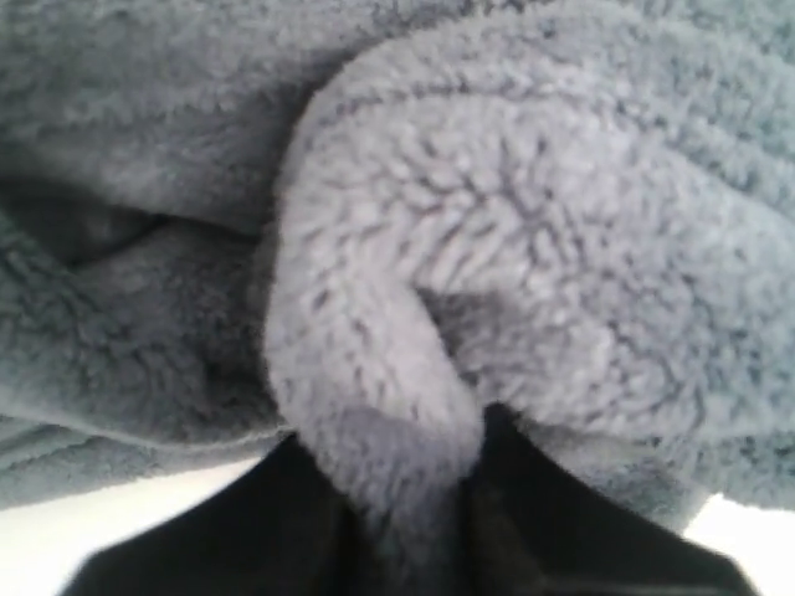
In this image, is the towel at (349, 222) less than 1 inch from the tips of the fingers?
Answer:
no
